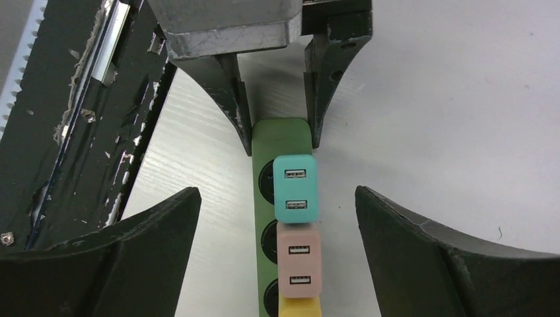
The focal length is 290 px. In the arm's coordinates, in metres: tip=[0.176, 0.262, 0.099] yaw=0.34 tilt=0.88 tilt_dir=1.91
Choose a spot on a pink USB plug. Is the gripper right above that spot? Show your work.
Pink USB plug: at (298, 239)
Going straight down, the gripper lands at: (275, 188)
Gap right in the image ≈ 0.013 m
Gap up in the image ≈ -0.030 m
Image right, in the arm's axes = (cos(yaw), sin(yaw)) = (cos(0.34), sin(0.34)) = (0.943, 0.333)
Image up, in the arm's axes = (-sin(yaw), cos(yaw)) = (-0.333, 0.943)
Move = gap right · image right + gap up · image up = 0.013 · (0.943, 0.333) + (-0.030) · (-0.333, 0.943) = (0.022, -0.024) m
Goal = tip + move = (0.176, 0.262) + (0.022, -0.024) = (0.198, 0.238) m
Length of the move = √(0.022² + (-0.024)²) = 0.033 m
Lined up (within 0.02 m)? 0.033 ≥ 0.02, so no
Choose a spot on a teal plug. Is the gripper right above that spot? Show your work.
Teal plug: at (294, 168)
Going straight down, the gripper lands at: (275, 188)
Gap right in the image ≈ 0.010 m
Gap up in the image ≈ 0.011 m
Image right, in the arm's axes = (cos(yaw), sin(yaw)) = (cos(0.34), sin(0.34)) = (0.943, 0.333)
Image up, in the arm's axes = (-sin(yaw), cos(yaw)) = (-0.333, 0.943)
Move = gap right · image right + gap up · image up = 0.010 · (0.943, 0.333) + 0.011 · (-0.333, 0.943) = (0.006, 0.014) m
Goal = tip + move = (0.176, 0.262) + (0.006, 0.014) = (0.182, 0.276) m
Length of the move = √(0.006² + 0.014²) = 0.015 m
Lined up (within 0.02 m)? 0.015 < 0.02, so yes
